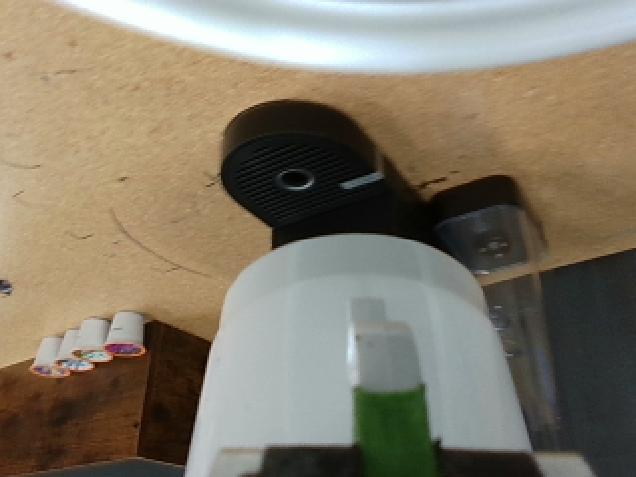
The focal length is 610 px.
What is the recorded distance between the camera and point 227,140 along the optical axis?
452 mm

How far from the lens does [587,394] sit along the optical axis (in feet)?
2.008

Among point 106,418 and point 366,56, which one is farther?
point 106,418

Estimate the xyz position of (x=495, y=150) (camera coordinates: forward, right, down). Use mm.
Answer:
(490, 135, -70)

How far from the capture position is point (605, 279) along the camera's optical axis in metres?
0.646

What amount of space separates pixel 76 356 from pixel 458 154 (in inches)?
22.38

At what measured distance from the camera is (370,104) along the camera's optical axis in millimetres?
443

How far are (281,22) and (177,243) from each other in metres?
0.496

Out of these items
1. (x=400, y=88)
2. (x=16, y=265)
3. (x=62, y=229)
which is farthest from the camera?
(x=16, y=265)

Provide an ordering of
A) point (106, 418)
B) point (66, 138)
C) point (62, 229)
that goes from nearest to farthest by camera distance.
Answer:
1. point (66, 138)
2. point (62, 229)
3. point (106, 418)

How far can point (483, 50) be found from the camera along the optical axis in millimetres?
151

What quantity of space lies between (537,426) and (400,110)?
0.240m

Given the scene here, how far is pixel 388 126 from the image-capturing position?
0.464 meters

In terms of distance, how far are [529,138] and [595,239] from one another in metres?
0.197

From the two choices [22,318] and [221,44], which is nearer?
[221,44]

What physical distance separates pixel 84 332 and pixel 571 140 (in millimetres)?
614

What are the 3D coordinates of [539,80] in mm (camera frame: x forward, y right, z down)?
(424, 147, -109)

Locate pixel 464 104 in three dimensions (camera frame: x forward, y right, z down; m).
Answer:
(0.444, 0.099, -0.097)

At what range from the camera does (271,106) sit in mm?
437

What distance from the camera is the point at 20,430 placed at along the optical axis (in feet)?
2.823

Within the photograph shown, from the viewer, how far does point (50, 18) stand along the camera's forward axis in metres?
0.374

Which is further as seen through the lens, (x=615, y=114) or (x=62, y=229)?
(x=62, y=229)

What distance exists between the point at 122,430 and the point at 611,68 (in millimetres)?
653
